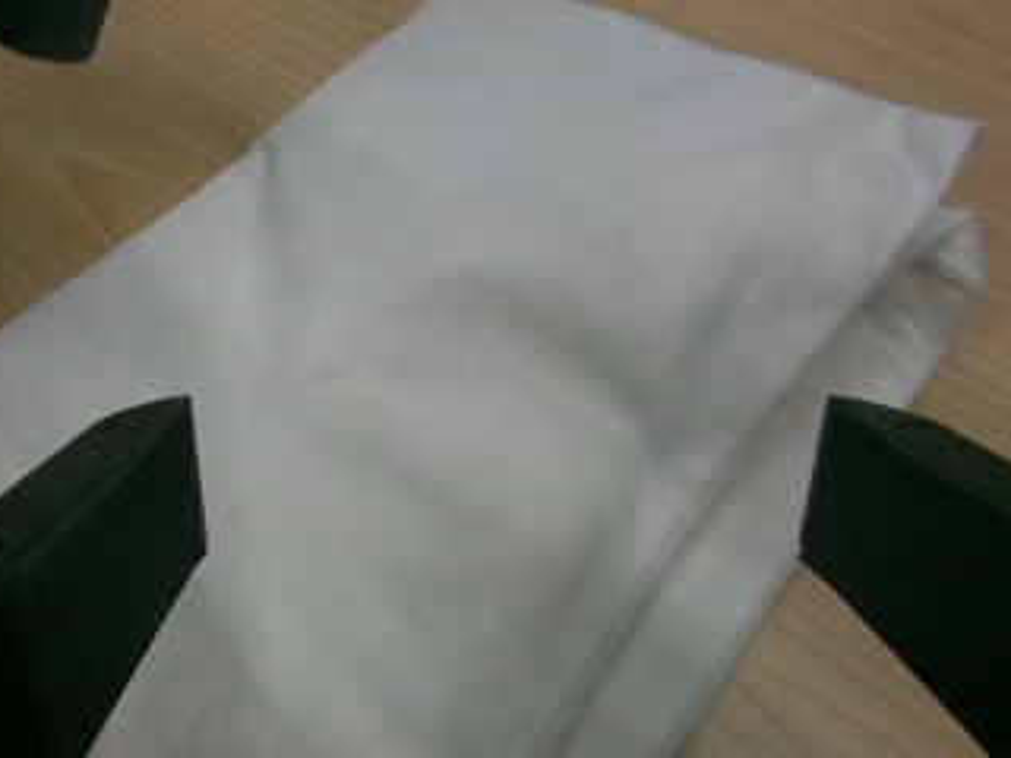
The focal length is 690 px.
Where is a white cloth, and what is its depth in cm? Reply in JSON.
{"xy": [507, 307], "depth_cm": 15.7}
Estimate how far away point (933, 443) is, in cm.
7.4
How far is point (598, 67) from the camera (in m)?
0.18
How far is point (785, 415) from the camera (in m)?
0.16
